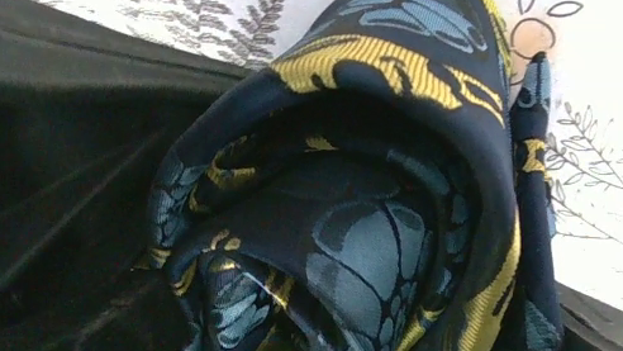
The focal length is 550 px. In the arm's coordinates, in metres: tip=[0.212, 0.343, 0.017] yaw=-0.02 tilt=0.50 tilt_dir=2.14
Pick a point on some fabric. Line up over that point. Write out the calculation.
Fabric: pixel (352, 205)
Spot straight below the gripper: (334, 254)
Gap right in the picture ≈ 0.016 m
Gap up in the picture ≈ 0.038 m
Picture right, in the arm's axes = (cos(yaw), sin(yaw)) = (cos(-0.02), sin(-0.02)) = (1.000, -0.020)
Picture up, in the arm's axes = (-sin(yaw), cos(yaw)) = (0.020, 1.000)
Move = gap right × picture right + gap up × picture up = 0.016 × (1.000, -0.020) + 0.038 × (0.020, 1.000) = (0.017, 0.038) m
Goal = tip + move = (0.212, 0.343) + (0.017, 0.038) = (0.229, 0.381) m
Length of the move = √(0.017² + 0.038²) = 0.042 m
Lined up to begin with (within 0.02 m)? 0.042 ≥ 0.02, so no
